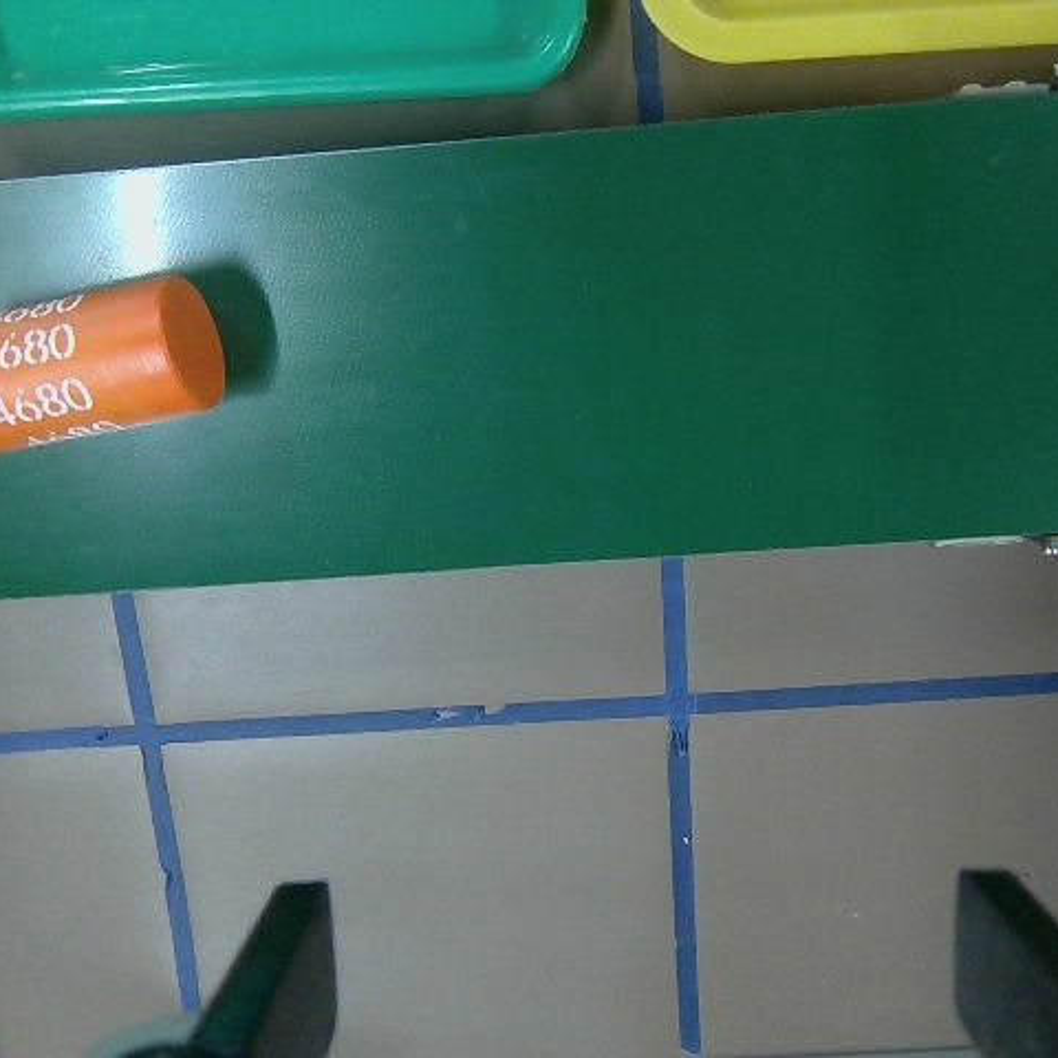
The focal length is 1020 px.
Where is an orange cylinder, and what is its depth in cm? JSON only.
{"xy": [100, 362], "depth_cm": 33.6}
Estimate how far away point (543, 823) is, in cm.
47.9
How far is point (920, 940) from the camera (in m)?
0.489
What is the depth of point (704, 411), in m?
0.361
